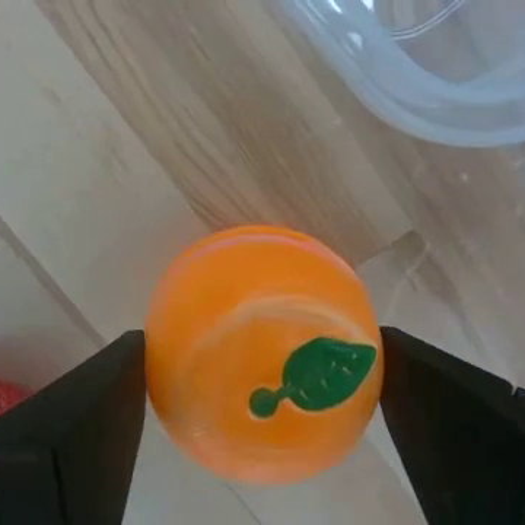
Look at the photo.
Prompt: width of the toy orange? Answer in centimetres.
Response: 4.6 cm.

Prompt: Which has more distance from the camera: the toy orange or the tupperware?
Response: The tupperware.

